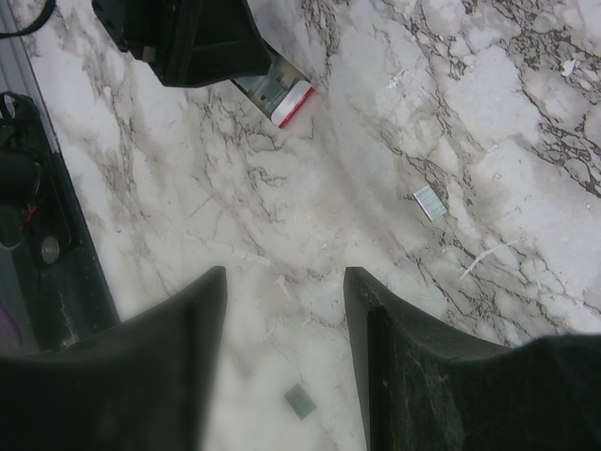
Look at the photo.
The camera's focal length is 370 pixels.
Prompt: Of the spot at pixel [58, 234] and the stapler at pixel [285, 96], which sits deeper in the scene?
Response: the spot at pixel [58, 234]

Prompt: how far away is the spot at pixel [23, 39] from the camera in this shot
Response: 0.438 meters

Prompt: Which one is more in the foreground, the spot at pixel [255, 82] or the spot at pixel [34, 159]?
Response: the spot at pixel [255, 82]

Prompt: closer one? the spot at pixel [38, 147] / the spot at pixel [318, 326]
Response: the spot at pixel [318, 326]

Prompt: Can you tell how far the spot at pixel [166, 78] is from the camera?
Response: 0.198 meters

